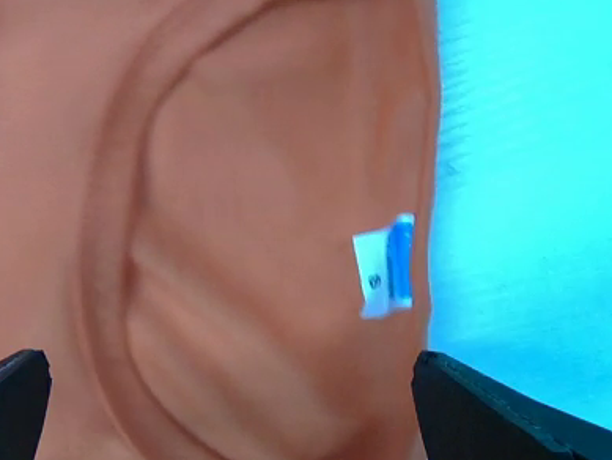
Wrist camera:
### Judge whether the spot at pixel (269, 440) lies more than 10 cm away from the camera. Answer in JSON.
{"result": true}

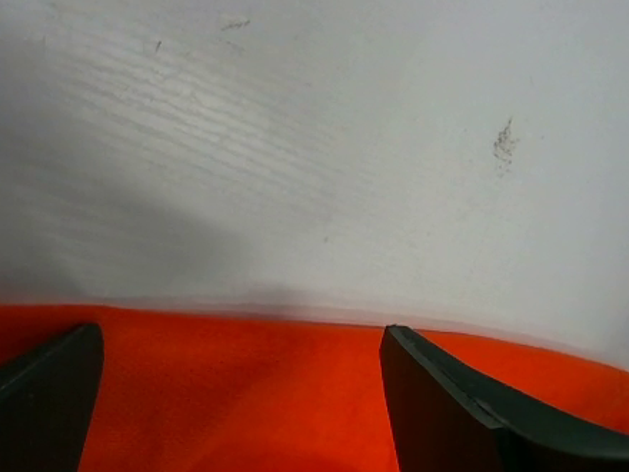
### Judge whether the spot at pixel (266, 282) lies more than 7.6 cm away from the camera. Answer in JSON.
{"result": true}

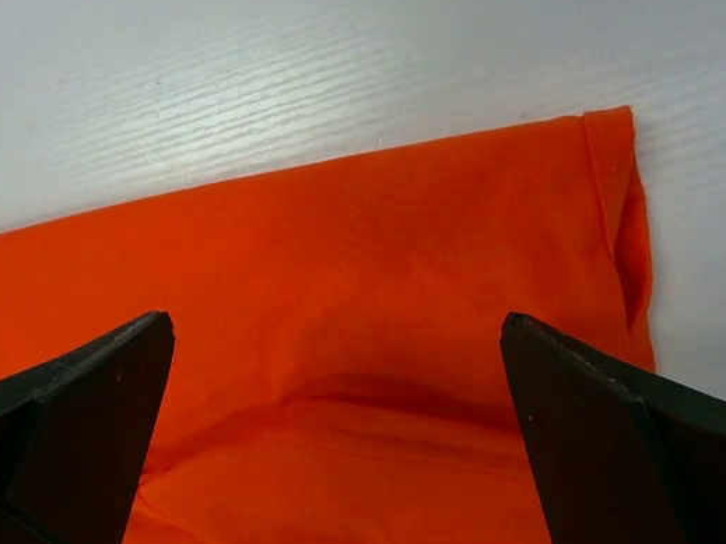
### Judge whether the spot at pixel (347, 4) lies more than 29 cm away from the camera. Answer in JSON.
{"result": false}

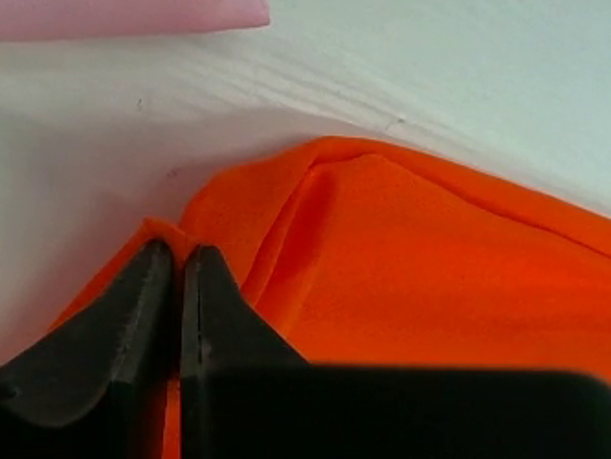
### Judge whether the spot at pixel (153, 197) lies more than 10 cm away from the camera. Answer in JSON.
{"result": true}

